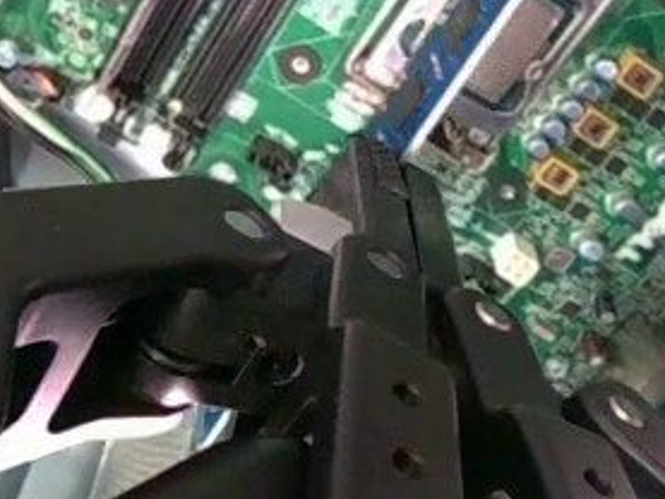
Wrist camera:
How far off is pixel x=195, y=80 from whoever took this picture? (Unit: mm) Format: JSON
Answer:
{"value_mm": 273}
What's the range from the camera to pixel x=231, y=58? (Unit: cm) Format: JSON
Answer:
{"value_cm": 26.9}
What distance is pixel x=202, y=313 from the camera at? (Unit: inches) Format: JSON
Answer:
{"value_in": 4.3}
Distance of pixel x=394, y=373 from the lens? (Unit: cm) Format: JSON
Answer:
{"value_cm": 9.8}
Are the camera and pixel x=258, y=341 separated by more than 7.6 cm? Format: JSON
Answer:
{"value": true}
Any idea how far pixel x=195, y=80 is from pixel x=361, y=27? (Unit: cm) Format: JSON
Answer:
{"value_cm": 4.9}
